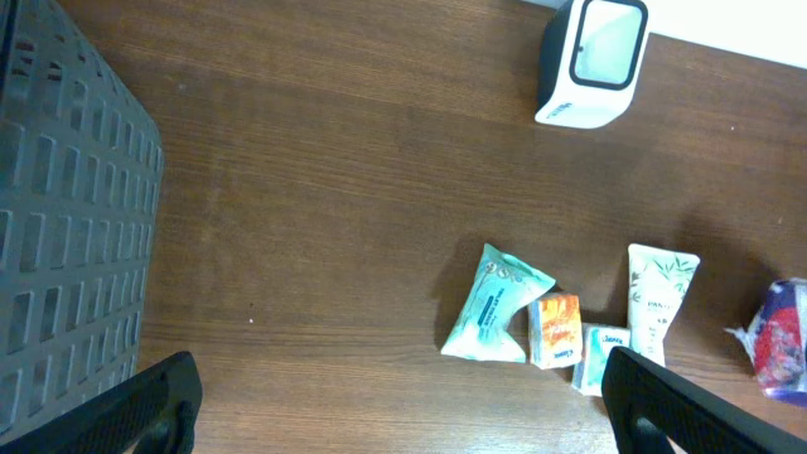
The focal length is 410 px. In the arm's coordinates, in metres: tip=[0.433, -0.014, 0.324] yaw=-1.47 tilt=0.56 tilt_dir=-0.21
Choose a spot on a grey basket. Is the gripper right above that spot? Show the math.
Grey basket: pixel (80, 136)
Where the gripper would land: (341, 283)
Error right in the picture: about -0.151 m
Error up in the picture: about 0.091 m
Picture right, in the arm's axes = (cos(yaw), sin(yaw)) = (cos(-1.47), sin(-1.47)) = (0.101, -0.995)
Picture up, in the arm's axes = (-sin(yaw), cos(yaw)) = (0.995, 0.101)
Move = error right * picture right + error up * picture up = -0.151 * (0.101, -0.995) + 0.091 * (0.995, 0.101) = (0.075, 0.159) m
Goal = tip + move = (0.433, -0.014) + (0.075, 0.159) = (0.508, 0.145) m
Distance to move = sqrt(0.075^2 + 0.159^2) = 0.176 m
Lined up (within 0.02 m)? 0.176 >= 0.02, so no
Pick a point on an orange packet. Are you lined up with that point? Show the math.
Orange packet: pixel (556, 329)
Where the gripper would land: (341, 283)
Error right in the picture: about 0.228 m
Error up in the picture: about -0.047 m
Picture right, in the arm's axes = (cos(yaw), sin(yaw)) = (cos(-1.47), sin(-1.47)) = (0.101, -0.995)
Picture up, in the arm's axes = (-sin(yaw), cos(yaw)) = (0.995, 0.101)
Move = error right * picture right + error up * picture up = 0.228 * (0.101, -0.995) + (-0.047) * (0.995, 0.101) = (-0.024, -0.232) m
Goal = tip + move = (0.433, -0.014) + (-0.024, -0.232) = (0.409, -0.246) m
Distance to move = sqrt((-0.024)^2 + (-0.232)^2) = 0.233 m
Lined up (within 0.02 m)? 0.233 >= 0.02, so no
